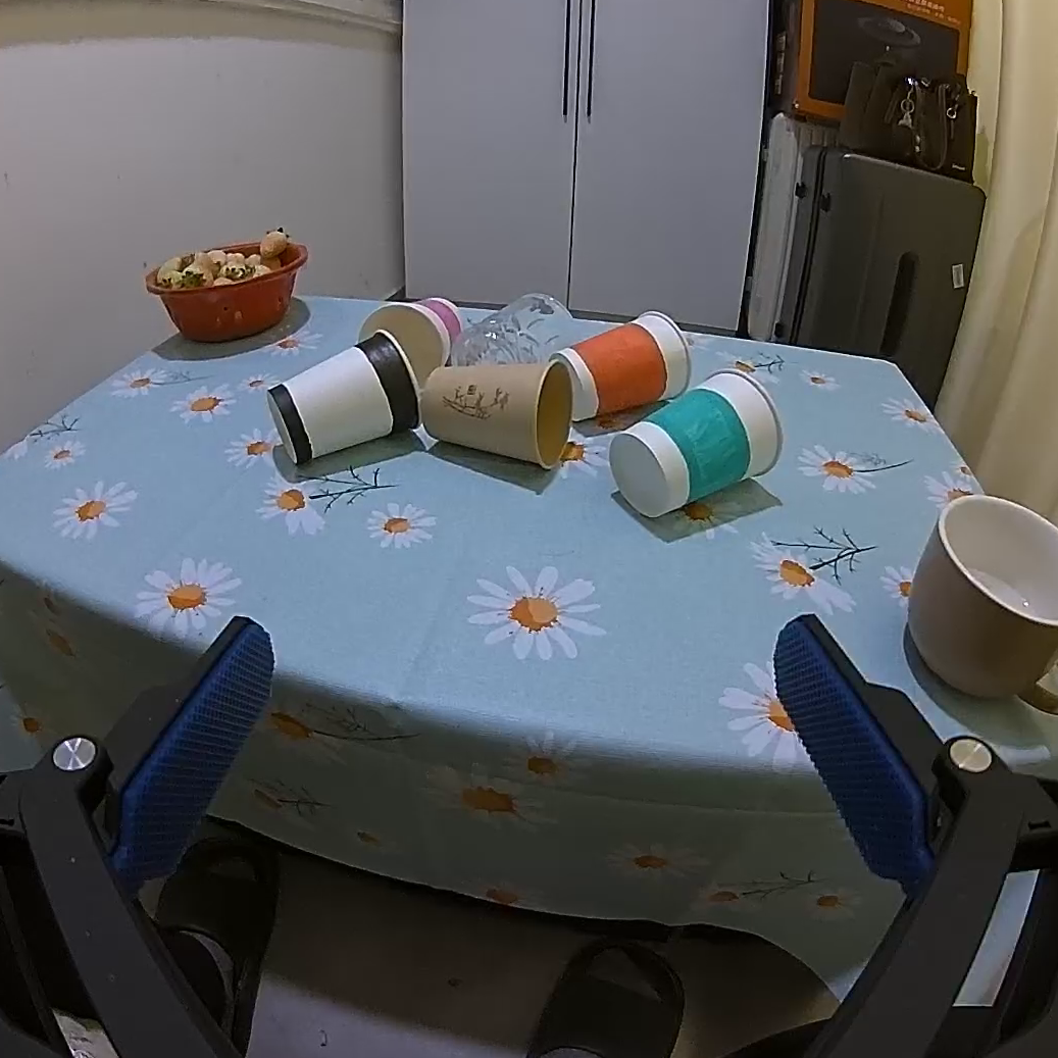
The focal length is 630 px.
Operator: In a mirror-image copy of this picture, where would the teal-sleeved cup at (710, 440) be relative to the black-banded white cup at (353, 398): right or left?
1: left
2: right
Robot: 1
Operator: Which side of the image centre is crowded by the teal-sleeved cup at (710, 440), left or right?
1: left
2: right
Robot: 2
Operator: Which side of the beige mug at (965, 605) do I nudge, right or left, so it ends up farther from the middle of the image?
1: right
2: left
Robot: 2
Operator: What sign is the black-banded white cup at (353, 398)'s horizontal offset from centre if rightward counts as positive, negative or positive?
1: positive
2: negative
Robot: 2
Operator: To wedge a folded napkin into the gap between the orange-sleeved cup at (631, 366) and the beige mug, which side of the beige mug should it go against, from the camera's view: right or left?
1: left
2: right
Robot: 1
